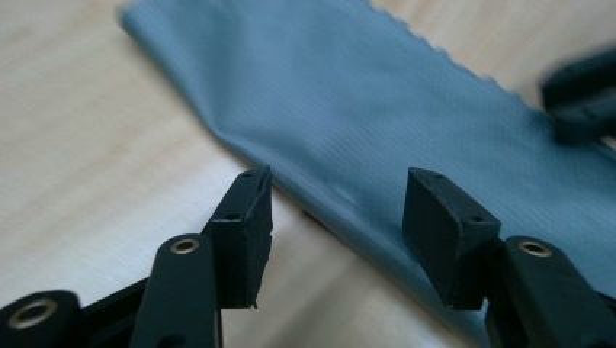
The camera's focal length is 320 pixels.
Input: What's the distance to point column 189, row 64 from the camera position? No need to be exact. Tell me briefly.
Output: The camera sees point column 189, row 64 at a depth of 15 cm.
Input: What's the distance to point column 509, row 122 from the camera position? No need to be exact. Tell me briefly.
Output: The camera sees point column 509, row 122 at a depth of 15 cm.
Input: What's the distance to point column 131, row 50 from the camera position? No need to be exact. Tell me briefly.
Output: The camera sees point column 131, row 50 at a depth of 16 cm.
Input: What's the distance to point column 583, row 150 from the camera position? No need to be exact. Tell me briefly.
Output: The camera sees point column 583, row 150 at a depth of 15 cm.
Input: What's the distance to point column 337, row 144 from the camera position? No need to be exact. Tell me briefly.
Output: The camera sees point column 337, row 144 at a depth of 14 cm.
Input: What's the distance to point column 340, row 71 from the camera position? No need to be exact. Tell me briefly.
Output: The camera sees point column 340, row 71 at a depth of 16 cm.
